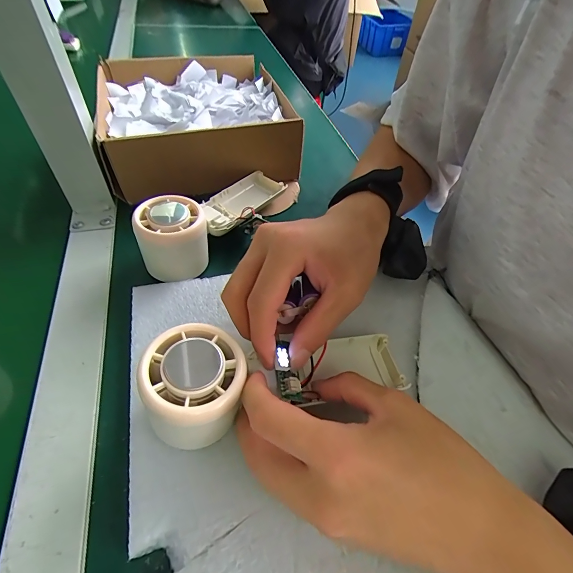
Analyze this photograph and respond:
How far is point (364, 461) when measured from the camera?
14.1 cm

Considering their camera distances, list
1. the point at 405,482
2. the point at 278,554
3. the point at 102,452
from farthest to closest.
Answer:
the point at 102,452, the point at 278,554, the point at 405,482

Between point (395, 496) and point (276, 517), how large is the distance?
0.253ft

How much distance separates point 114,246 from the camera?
320 millimetres

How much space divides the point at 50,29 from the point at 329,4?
113.0cm

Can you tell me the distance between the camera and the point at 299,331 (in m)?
0.199

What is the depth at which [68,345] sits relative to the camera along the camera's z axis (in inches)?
9.62

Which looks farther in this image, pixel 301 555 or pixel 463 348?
pixel 463 348

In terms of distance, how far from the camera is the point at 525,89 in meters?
0.197

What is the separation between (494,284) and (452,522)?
5.84 inches

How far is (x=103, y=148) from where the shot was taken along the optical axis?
305mm

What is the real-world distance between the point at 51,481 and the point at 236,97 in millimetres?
412

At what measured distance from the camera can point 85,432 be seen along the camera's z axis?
0.702 feet

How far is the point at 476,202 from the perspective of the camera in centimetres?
23.9

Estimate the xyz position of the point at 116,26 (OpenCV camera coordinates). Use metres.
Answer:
(-0.411, -0.629, 0.810)

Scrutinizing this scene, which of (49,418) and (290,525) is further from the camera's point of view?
(49,418)

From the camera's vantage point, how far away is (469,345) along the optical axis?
0.248 meters

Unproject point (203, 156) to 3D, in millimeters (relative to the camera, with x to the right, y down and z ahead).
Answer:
(-84, -132, 340)

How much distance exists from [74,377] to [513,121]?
1.095 ft

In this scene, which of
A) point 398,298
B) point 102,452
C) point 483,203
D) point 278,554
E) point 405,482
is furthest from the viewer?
point 398,298

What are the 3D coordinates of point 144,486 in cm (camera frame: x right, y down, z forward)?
(-7.9, 11.1, 18.5)

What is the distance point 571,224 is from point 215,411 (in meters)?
0.207

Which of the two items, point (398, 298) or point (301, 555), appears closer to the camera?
point (301, 555)
